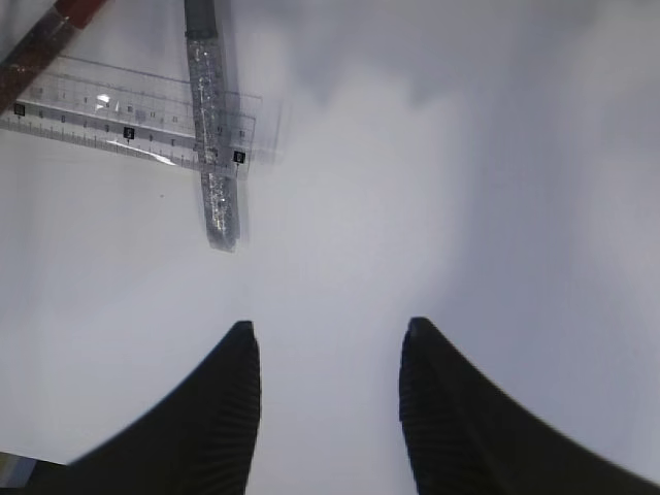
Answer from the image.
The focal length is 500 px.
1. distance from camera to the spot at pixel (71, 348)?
Around 0.287 m.
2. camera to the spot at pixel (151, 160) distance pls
I'd say 0.242 m.
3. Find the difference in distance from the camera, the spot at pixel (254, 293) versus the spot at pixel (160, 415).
The spot at pixel (254, 293) is farther by 0.186 m.
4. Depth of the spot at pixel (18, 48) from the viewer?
0.223 m from the camera.
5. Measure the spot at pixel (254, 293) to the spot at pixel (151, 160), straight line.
Roughly 0.084 m in a straight line.
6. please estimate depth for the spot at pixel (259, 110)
About 0.233 m.
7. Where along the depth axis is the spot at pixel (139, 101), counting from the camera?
That's 0.233 m.
